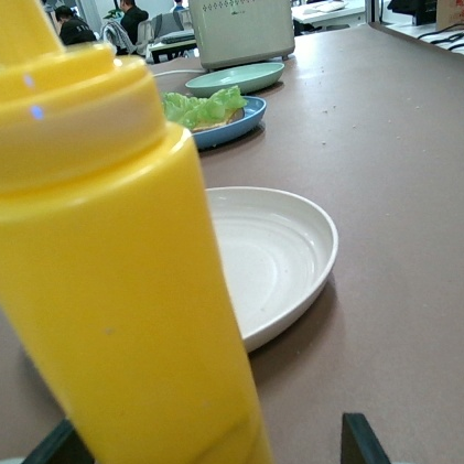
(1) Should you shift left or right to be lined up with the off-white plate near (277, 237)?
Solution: right
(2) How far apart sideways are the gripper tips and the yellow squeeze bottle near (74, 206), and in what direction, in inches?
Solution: left: 0.6 in
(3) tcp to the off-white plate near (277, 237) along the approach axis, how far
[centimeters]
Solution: 14.3 cm
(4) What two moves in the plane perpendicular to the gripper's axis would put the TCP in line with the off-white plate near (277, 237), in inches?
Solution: right: 1.2 in, then up: 2.5 in
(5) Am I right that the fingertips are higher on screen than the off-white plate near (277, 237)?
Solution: no
